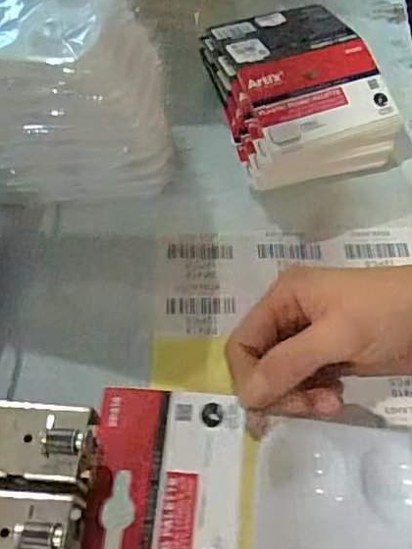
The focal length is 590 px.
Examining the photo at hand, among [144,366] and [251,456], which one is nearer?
[251,456]

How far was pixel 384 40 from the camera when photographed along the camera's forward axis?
0.505 m

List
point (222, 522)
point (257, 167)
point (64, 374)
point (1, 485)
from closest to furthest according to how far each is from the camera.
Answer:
point (1, 485), point (222, 522), point (64, 374), point (257, 167)

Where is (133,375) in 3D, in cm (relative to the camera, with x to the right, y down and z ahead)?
(-4.1, 5.7, 35.4)

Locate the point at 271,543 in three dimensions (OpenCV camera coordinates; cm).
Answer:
(2.7, 10.6, 25.0)

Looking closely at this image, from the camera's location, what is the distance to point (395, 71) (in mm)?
485

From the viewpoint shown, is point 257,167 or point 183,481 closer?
point 183,481

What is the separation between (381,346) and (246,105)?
20.3cm

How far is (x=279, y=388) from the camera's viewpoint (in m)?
0.265

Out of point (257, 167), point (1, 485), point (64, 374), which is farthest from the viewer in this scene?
point (257, 167)

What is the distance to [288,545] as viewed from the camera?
0.251 meters

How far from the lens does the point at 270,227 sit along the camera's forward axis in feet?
1.328

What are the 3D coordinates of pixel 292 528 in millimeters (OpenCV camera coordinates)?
(36, 102, 254)

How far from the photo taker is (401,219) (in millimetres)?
410

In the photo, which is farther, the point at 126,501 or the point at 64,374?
the point at 64,374

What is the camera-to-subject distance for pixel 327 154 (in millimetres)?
396

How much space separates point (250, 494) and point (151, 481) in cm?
4.1

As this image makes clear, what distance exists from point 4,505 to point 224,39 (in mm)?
336

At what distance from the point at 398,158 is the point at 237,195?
13.0 centimetres

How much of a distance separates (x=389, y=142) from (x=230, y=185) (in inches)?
4.71

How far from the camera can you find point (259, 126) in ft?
1.264

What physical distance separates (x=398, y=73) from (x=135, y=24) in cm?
24.7

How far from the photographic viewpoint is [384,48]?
1.641ft
